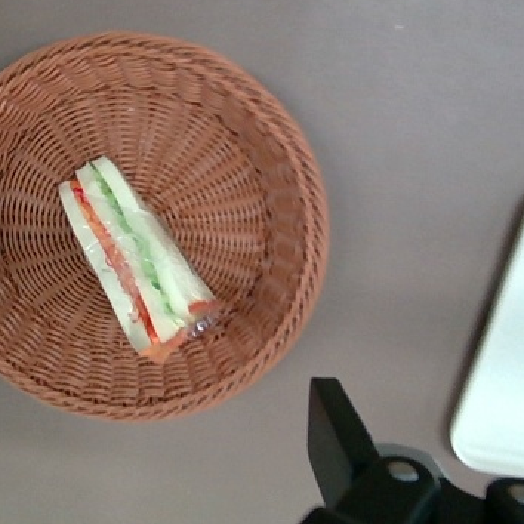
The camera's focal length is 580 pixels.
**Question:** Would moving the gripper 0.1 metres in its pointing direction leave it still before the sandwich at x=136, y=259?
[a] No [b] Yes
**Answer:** [b]

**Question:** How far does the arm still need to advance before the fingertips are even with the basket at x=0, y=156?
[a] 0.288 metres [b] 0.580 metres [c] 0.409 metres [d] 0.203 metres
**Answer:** [a]

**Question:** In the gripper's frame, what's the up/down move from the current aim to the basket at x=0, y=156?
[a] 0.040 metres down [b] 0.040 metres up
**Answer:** [b]

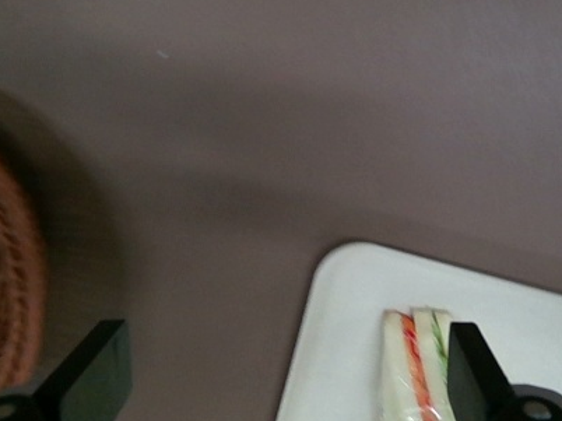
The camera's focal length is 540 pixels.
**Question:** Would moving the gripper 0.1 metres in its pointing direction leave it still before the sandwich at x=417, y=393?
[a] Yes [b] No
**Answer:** [a]

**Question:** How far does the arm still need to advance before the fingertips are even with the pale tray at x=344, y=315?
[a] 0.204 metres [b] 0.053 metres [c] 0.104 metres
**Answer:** [a]

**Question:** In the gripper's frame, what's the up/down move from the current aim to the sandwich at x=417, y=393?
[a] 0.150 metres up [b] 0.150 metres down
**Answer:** [b]

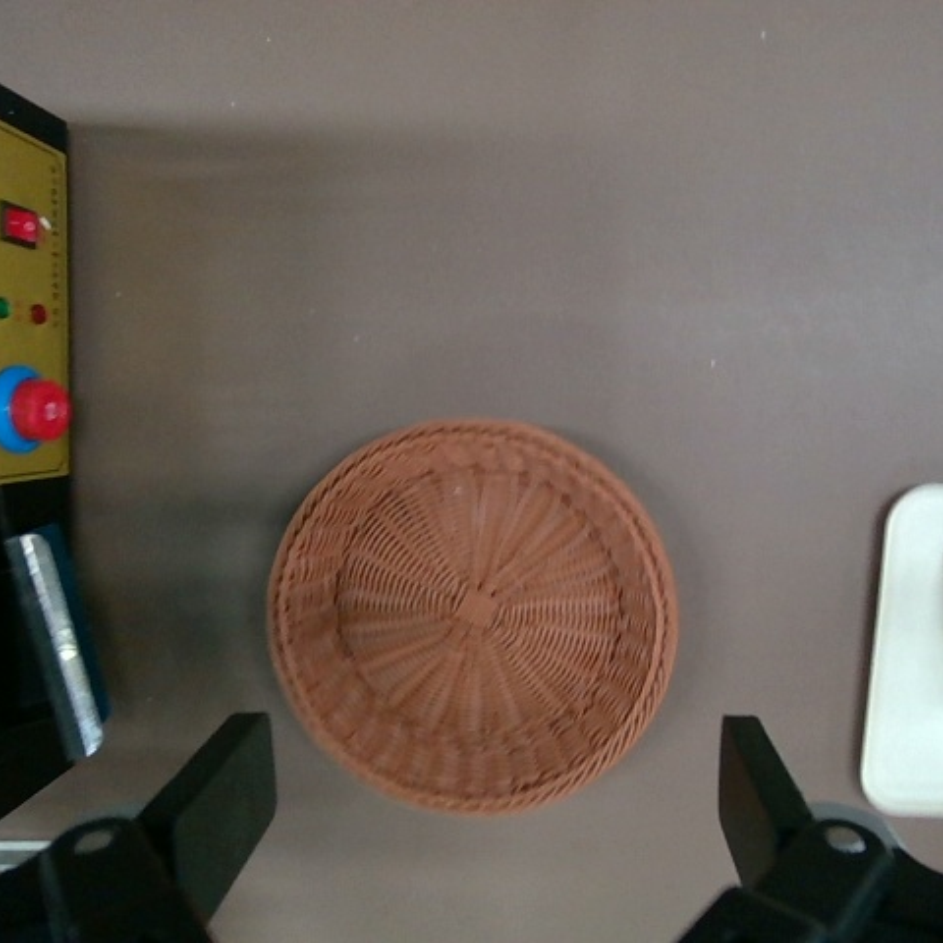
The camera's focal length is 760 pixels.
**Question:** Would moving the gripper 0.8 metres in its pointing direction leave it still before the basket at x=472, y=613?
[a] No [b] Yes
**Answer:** [a]

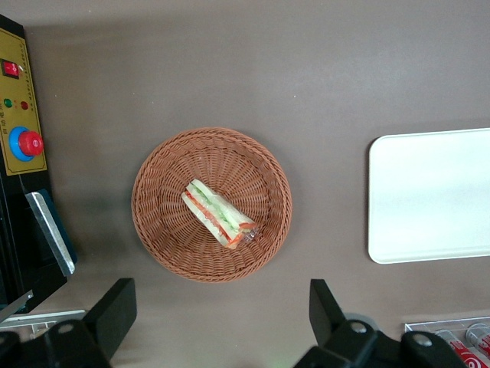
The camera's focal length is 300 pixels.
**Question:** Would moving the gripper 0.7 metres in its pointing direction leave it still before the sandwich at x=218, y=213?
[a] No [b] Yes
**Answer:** [a]

